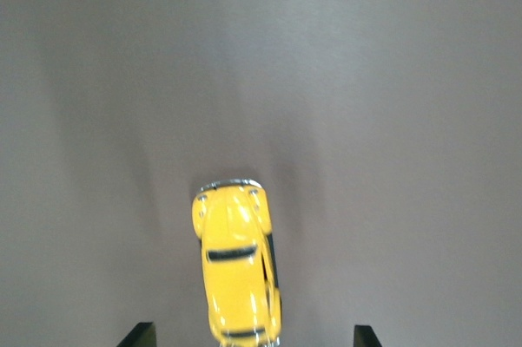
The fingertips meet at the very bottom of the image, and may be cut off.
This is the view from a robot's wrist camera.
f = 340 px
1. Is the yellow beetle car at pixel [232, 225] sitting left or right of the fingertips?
Hmm, left.
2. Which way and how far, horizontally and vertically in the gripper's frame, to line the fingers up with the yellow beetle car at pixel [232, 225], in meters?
Move the gripper 0.016 m to the left and 0.048 m up.
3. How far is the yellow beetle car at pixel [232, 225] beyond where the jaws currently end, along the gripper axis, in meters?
Estimated 0.030 m.
